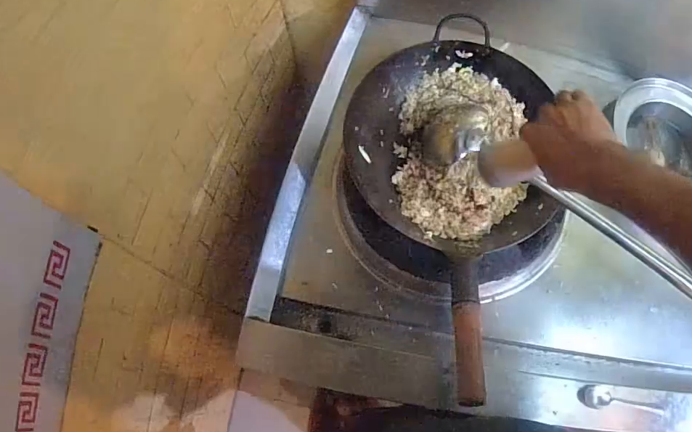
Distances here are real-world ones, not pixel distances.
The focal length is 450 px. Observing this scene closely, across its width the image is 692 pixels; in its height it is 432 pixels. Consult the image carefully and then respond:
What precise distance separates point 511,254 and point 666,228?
0.334 m

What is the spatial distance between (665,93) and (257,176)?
0.988 metres

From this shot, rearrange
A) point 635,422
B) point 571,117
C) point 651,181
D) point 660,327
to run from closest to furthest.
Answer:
point 651,181 < point 571,117 < point 635,422 < point 660,327

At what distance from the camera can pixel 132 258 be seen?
71.2cm

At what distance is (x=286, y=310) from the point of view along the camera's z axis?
70.5 centimetres

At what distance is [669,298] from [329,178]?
0.637 metres

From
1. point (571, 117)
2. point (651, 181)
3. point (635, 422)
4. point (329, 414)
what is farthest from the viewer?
point (329, 414)

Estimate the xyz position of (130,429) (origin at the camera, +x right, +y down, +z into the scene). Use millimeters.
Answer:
(-436, 378, 714)

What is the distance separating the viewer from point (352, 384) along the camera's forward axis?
642mm

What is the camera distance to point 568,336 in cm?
62.2

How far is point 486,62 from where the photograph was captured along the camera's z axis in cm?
69.6

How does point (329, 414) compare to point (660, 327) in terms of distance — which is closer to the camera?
point (660, 327)

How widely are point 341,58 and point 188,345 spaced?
68.1 cm

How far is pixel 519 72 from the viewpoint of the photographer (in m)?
0.683

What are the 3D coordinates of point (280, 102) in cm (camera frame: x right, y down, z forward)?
(-18.8, -31.4, 120.9)

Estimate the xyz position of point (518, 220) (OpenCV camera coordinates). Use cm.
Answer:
(26.2, 0.5, 65.0)

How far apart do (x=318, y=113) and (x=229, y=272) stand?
0.511 m

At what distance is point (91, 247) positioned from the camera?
606mm

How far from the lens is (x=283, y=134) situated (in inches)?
49.46

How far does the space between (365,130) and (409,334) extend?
0.319 m

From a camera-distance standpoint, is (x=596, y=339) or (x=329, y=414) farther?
(x=329, y=414)

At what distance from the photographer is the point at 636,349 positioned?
0.600 metres
